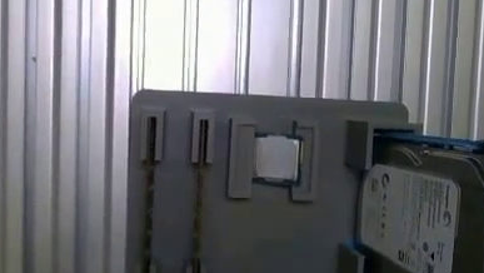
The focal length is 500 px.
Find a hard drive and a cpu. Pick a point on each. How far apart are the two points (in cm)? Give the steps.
Hard drive: pixel (430, 239), depth ≈ 27.0 cm
Cpu: pixel (275, 159), depth ≈ 35.8 cm
Offset across the image ≈ 7.9 cm
Depth offset = 35.8 − 27.0 = 8.8 cm
Straight-line distance = √(offset across the image² + depth offset²) = √(7.9² + 8.8²) = 11.8 cm
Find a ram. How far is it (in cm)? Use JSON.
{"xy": [199, 213], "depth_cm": 36.5}
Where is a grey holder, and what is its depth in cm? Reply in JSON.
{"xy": [273, 249], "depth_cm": 37.0}
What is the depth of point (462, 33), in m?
0.370
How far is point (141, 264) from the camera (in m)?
0.362
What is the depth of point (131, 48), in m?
0.367
